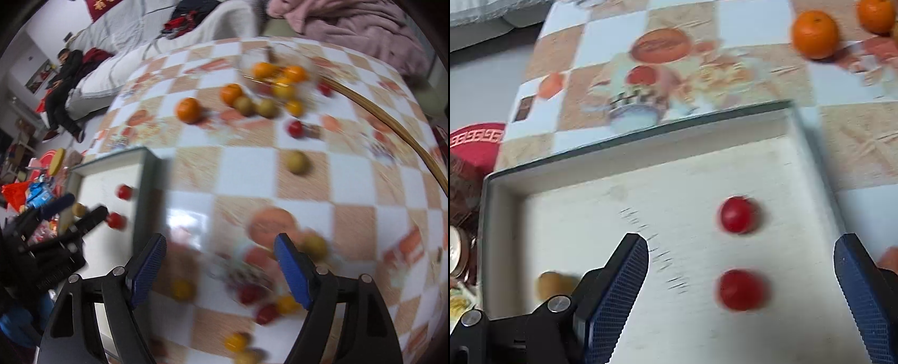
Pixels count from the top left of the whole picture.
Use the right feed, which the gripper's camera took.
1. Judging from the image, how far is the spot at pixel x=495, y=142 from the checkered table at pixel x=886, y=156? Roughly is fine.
592 millimeters
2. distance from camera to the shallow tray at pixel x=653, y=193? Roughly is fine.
205 millimeters
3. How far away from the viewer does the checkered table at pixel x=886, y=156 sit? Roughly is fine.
178 millimeters
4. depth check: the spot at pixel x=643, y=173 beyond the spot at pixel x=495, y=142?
no
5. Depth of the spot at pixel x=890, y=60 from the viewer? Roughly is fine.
203 millimeters
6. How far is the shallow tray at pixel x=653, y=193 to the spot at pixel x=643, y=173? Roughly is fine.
16 millimeters
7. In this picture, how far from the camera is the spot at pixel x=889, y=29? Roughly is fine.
202 millimeters
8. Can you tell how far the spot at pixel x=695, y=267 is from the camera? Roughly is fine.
181 millimeters
